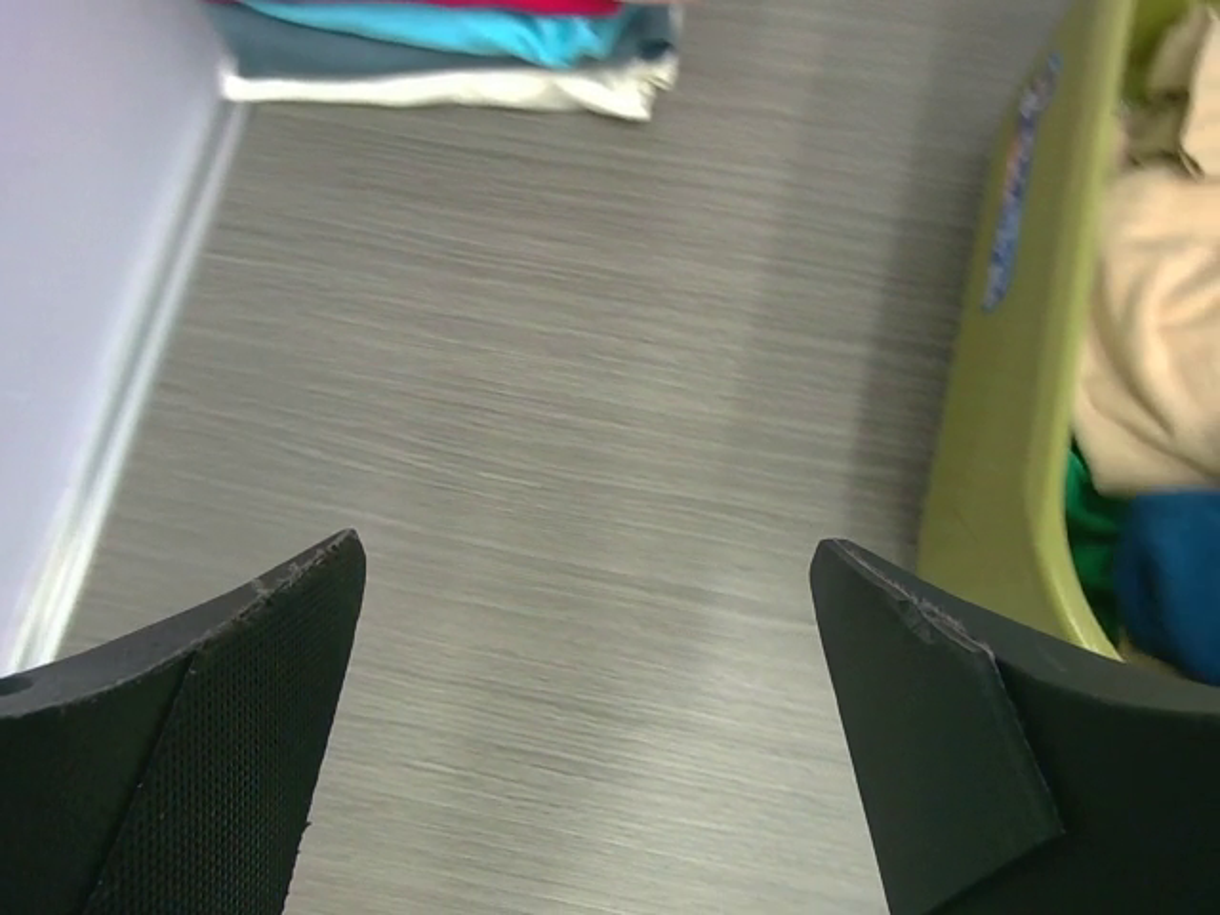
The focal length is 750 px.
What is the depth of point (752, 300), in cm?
41.7
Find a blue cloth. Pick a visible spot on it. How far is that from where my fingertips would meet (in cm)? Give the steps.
Where the fingertips would meet: at (594, 553), depth ≈ 14.9 cm
Blue cloth: at (1167, 561), depth ≈ 29.2 cm
Ahead = object depth - fingertip depth = 29.2 - 14.9 = 14.3 cm
Right of the fingertips ≈ 22.2 cm
Down from the fingertips ≈ 2.1 cm
Total distance = √(ahead² + right² + down²) = √(14.3² + 22.2² + 2.1²) = 26.5 cm
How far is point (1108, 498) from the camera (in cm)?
33.2
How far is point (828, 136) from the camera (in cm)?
43.9
